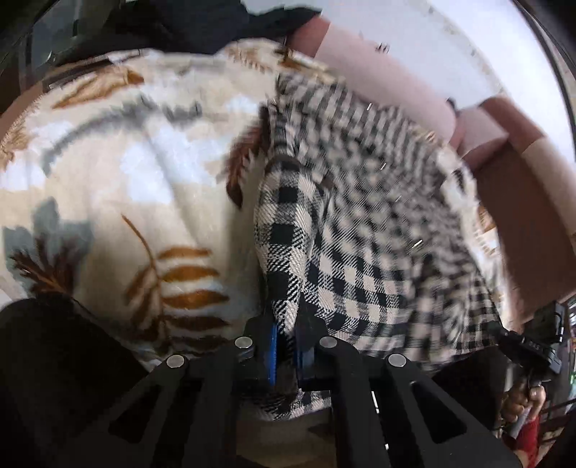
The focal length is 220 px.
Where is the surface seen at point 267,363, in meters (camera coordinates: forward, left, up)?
(0.069, 0.007, -0.043)

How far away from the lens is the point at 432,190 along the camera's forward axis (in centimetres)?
38.4

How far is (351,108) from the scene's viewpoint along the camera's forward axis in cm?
35.4

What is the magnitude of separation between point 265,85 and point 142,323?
1.301 ft

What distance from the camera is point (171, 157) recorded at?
172 mm

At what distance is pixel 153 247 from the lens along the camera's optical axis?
13.8cm

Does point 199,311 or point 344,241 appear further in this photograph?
point 344,241

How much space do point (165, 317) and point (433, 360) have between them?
0.278 metres

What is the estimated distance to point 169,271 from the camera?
0.453 feet

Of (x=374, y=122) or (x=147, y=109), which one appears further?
(x=374, y=122)

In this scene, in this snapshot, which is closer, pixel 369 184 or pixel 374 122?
pixel 369 184

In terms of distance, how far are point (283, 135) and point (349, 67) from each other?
593mm

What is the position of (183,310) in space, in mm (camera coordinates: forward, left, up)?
(136, 71, -49)

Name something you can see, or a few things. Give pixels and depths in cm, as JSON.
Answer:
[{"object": "pink padded headboard", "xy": [378, 79], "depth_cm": 54.8}, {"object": "black-and-cream checked woven garment", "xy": [360, 223], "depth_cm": 22.9}]

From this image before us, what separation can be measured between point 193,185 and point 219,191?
0.023 metres

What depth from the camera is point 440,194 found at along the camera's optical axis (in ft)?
1.286

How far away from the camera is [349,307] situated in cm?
17.5

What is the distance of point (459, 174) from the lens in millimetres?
610
